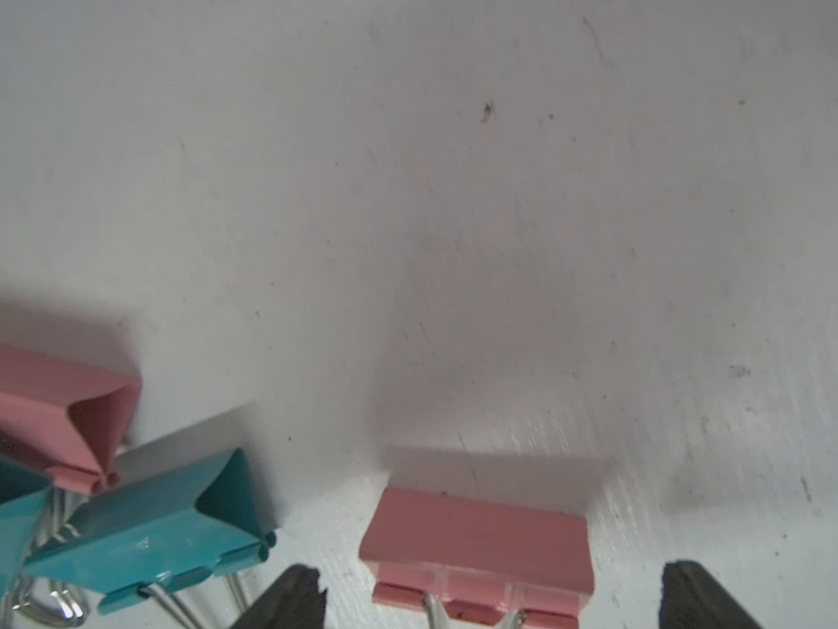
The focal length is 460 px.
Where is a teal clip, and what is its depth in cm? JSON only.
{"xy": [170, 529], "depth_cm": 10.6}
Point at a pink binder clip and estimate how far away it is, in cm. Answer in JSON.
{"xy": [496, 561], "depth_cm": 9.8}
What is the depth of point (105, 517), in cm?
11.2
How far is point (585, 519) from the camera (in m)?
0.110
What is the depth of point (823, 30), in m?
0.086
